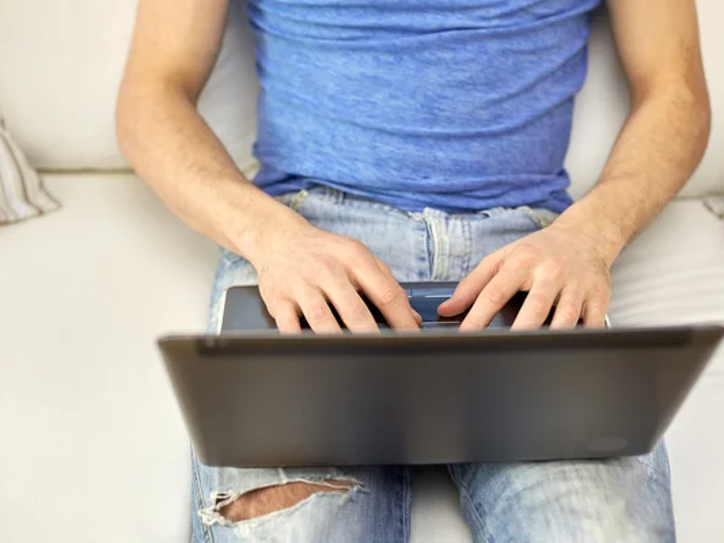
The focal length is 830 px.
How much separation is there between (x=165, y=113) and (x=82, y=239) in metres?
0.25

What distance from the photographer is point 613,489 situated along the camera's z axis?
73cm

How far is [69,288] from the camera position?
41.8 inches

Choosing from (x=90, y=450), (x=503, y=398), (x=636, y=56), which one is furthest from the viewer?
(x=636, y=56)

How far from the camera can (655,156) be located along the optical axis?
102 centimetres

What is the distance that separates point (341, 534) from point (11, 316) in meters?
0.53

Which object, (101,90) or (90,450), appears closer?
(90,450)

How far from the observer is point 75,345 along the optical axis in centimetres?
98

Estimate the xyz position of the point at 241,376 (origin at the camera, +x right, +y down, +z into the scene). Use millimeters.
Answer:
(-82, 71, 565)

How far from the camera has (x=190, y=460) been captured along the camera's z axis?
34.6 inches

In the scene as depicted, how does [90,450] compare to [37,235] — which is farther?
[37,235]

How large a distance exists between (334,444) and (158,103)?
1.75ft

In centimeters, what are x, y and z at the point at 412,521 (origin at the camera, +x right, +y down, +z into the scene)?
(5, 24, 81)

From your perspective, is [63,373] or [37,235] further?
[37,235]

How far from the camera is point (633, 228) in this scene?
0.95m

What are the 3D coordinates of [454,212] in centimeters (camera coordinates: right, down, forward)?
(11, -7, 101)

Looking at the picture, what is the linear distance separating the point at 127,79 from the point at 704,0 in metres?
0.80

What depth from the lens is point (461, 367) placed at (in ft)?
1.82

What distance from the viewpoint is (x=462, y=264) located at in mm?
954

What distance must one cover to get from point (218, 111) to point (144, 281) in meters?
0.28

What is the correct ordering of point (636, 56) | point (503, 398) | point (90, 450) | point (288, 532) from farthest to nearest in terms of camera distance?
1. point (636, 56)
2. point (90, 450)
3. point (288, 532)
4. point (503, 398)

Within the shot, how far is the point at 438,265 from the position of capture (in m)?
0.95

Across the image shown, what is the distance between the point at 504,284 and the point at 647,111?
0.44m
